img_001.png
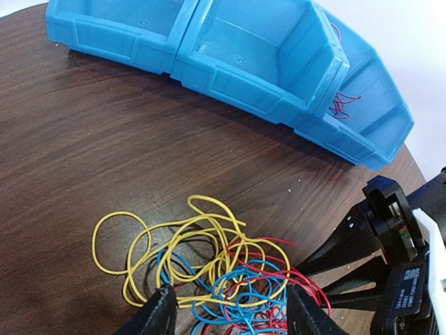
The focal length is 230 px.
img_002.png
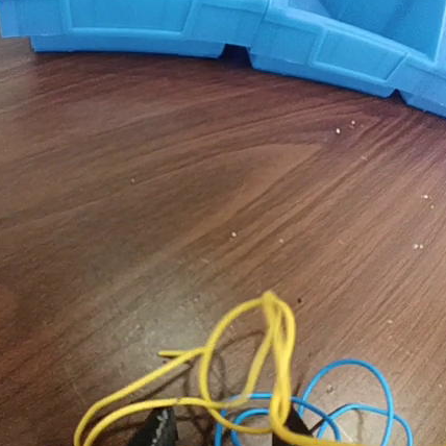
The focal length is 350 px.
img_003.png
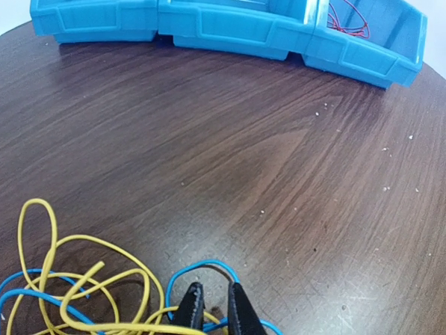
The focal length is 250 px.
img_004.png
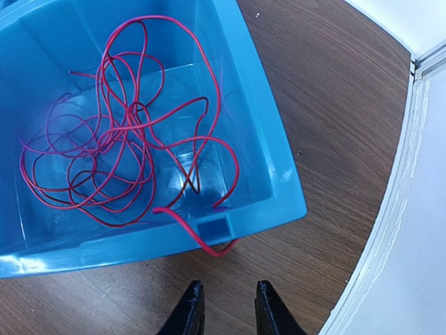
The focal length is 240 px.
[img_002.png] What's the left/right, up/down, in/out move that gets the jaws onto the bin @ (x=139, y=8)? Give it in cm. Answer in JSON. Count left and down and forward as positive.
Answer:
{"left_cm": 4.7, "down_cm": -13.5, "forward_cm": 13.6}
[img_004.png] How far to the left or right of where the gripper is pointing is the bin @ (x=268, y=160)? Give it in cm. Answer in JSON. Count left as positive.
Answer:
{"left_cm": -1.4}
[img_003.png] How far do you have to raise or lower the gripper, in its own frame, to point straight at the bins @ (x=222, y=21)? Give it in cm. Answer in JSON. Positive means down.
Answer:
{"down_cm": -12.1}
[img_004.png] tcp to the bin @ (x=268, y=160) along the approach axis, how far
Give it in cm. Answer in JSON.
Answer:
{"result_cm": 1.9}
